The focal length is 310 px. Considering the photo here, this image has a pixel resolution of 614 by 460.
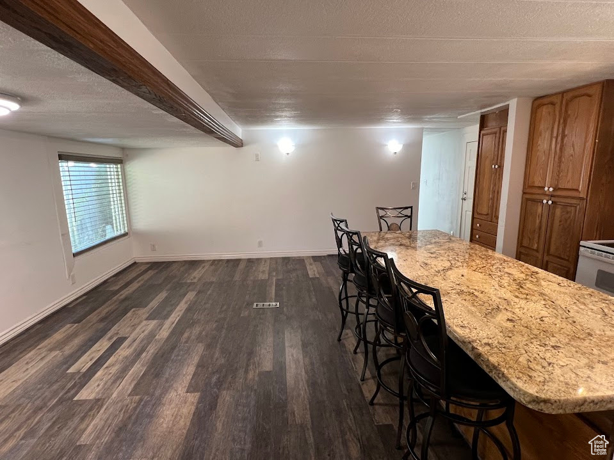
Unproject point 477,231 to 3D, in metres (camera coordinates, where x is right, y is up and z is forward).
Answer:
(2.20, -0.02, 3.97)

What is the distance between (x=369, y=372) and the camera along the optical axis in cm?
238

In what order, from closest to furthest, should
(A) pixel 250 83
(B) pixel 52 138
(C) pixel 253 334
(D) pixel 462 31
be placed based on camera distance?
(D) pixel 462 31 → (A) pixel 250 83 → (C) pixel 253 334 → (B) pixel 52 138

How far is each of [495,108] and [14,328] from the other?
18.1ft

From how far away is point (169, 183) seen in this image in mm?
5172

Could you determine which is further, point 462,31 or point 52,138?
point 52,138

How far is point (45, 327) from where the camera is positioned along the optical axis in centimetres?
314

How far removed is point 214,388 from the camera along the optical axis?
2240 mm

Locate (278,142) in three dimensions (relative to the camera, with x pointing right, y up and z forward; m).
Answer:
(-0.47, 1.46, 5.16)

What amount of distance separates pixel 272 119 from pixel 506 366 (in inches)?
153

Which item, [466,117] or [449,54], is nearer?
[449,54]

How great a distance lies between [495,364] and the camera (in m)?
1.02

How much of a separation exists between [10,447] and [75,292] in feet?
8.08

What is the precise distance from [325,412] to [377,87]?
8.15ft

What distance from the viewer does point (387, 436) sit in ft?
5.93

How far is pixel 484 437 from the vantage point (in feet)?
4.97

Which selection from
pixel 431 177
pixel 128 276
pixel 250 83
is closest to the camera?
pixel 250 83

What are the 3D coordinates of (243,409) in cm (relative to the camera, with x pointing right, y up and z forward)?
(-42, -119, 205)

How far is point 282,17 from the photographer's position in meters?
1.40

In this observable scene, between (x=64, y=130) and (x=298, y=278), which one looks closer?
(x=64, y=130)

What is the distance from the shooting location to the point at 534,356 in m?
1.06

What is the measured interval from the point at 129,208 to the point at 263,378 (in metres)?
4.23

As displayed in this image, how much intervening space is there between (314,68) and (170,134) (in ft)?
6.81
